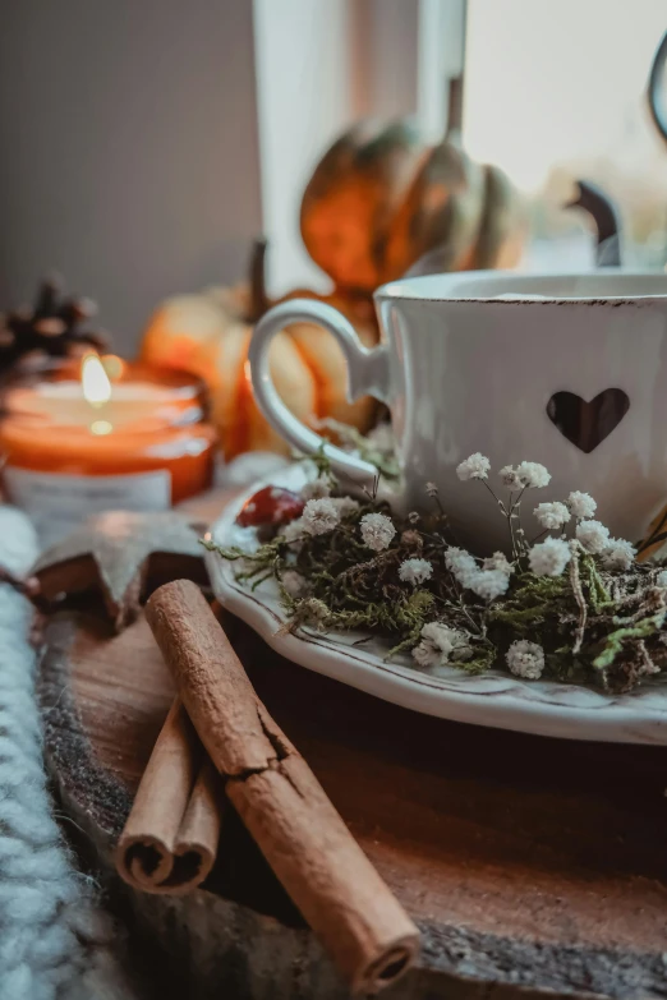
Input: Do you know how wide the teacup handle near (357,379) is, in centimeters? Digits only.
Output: 3.5
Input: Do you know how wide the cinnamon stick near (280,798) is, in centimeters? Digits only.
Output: 1.5
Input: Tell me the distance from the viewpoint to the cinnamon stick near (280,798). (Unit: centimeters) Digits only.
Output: 22.1
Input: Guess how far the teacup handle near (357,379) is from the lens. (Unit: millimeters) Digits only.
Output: 306
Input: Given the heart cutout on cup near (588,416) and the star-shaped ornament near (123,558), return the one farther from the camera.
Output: star-shaped ornament
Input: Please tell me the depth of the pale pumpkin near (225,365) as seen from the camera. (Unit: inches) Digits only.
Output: 16.9
